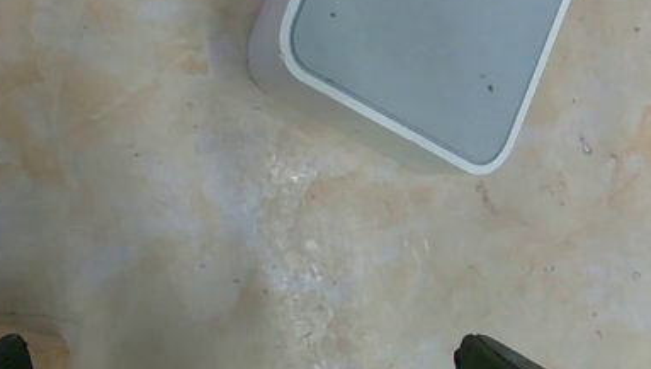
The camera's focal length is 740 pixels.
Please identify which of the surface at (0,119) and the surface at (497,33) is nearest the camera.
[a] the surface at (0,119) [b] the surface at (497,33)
[a]
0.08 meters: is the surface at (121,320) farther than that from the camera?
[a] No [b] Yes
[b]
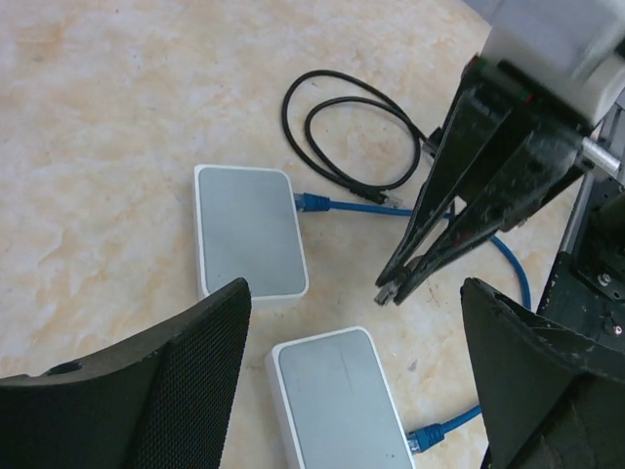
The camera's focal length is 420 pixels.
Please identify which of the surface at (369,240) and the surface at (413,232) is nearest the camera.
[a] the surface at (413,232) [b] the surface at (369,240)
[a]
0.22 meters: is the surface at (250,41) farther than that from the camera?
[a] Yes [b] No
[a]
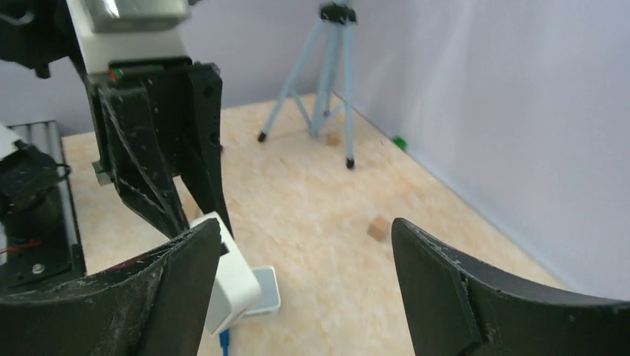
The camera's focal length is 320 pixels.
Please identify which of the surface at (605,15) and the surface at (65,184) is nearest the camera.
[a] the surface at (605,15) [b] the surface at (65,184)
[a]
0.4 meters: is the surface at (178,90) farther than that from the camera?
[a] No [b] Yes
[a]
